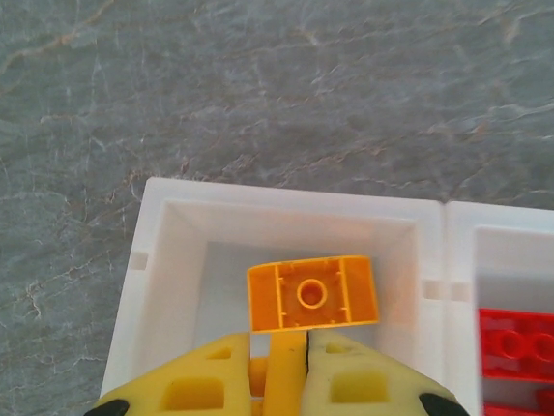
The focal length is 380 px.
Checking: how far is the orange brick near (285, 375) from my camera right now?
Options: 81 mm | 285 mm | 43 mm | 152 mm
81 mm
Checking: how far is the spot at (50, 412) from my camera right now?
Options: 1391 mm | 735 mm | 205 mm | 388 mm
205 mm
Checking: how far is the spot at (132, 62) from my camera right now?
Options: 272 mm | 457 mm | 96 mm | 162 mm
272 mm
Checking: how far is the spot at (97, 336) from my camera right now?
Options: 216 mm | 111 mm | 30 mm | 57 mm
216 mm
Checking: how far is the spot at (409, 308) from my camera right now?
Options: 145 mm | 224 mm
145 mm
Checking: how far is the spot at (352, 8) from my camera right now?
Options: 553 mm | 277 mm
277 mm
